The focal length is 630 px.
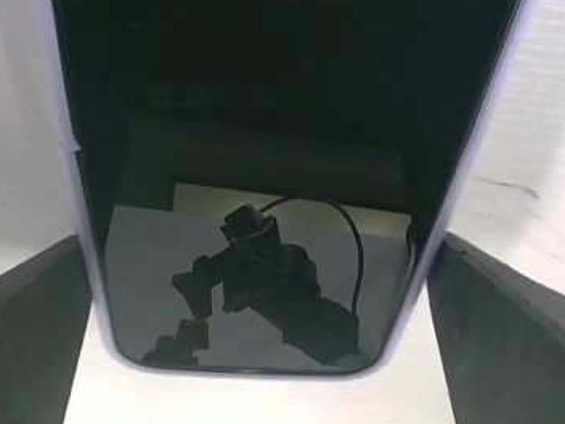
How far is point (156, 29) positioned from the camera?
0.317ft

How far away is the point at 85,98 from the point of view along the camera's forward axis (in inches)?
4.15

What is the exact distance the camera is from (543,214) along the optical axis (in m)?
0.143

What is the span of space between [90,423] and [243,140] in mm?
148

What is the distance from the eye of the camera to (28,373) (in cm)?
10.8

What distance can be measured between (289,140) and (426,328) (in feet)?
0.287

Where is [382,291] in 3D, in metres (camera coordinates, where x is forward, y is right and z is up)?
(0.143, 0.022, -0.018)

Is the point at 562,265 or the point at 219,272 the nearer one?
the point at 219,272

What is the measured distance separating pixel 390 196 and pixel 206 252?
40 mm

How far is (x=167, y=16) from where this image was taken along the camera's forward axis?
9.5 centimetres

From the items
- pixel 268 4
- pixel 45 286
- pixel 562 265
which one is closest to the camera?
pixel 268 4

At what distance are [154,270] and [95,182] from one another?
0.027m

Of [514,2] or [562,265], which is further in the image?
[562,265]

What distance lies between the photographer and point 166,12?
0.095 meters

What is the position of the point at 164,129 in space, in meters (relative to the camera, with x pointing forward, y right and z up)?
(0.111, -0.021, 0.015)

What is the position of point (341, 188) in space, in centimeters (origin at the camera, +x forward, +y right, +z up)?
(12.2, 1.1, 0.5)

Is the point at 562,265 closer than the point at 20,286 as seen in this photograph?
No

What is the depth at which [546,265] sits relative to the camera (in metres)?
0.157

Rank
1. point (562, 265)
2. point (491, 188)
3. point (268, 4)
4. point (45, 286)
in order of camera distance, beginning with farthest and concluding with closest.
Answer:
point (562, 265)
point (491, 188)
point (45, 286)
point (268, 4)

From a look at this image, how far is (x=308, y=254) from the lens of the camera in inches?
5.27

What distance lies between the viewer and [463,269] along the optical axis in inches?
4.85

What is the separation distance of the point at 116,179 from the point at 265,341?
59 mm
